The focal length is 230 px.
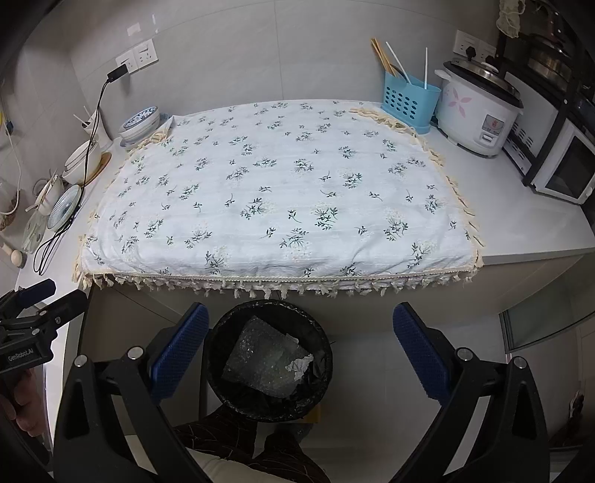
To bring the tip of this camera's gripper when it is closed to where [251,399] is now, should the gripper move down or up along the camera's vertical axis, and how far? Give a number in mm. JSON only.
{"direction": "down", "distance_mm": 334}

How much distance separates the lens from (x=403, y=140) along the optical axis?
477 millimetres

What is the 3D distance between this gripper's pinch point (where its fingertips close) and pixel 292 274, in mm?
211

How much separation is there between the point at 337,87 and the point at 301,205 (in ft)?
1.525

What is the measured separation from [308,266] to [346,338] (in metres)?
0.831

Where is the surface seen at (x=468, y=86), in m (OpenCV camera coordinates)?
(0.391, -0.368, 0.339)

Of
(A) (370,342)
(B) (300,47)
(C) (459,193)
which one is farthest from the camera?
(A) (370,342)

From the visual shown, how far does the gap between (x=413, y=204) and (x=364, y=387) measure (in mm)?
912

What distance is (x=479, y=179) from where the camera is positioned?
0.411 meters

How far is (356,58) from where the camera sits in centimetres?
48.7

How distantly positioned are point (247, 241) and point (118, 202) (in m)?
0.389

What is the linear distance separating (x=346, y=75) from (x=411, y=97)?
21.3 cm

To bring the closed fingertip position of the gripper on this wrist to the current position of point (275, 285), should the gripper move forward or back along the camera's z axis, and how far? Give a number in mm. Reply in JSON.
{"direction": "forward", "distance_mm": 236}

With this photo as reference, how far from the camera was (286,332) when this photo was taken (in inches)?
23.32

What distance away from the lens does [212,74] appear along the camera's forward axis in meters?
0.518

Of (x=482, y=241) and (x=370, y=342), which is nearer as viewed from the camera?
(x=482, y=241)

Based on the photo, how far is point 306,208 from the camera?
1.210 ft

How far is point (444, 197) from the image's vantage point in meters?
0.372

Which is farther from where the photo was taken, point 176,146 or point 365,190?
point 176,146

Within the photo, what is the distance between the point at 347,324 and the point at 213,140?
69.2 centimetres

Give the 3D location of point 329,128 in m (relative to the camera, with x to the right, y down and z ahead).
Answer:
(0.064, -0.275, 0.505)

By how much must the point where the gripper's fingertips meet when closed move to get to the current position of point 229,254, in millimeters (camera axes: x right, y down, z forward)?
(-110, -19, 197)

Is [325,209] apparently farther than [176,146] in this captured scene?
No

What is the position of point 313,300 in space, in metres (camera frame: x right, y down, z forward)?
(0.024, 0.136, 0.522)

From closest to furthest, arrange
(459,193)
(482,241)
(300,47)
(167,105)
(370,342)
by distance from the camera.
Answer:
(482,241)
(459,193)
(300,47)
(167,105)
(370,342)

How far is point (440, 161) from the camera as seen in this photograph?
16.94 inches

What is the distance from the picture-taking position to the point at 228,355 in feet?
1.615
